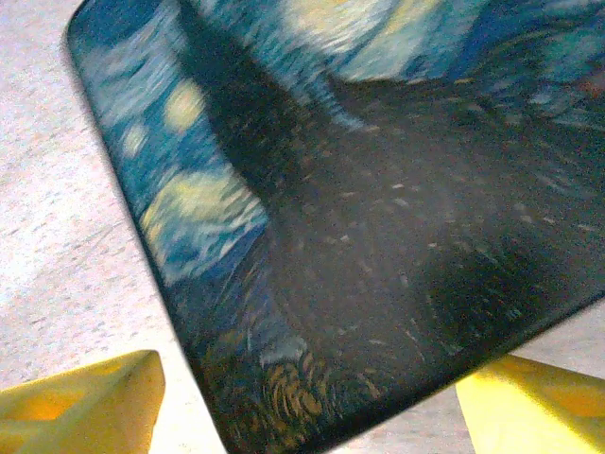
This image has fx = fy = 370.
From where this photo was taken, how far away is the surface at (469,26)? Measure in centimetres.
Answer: 7.9
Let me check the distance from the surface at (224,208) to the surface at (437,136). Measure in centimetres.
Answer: 5.5
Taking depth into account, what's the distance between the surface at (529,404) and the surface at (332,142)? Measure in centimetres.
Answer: 6.5
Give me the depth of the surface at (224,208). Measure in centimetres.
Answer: 9.8
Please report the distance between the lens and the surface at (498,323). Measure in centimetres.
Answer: 6.8
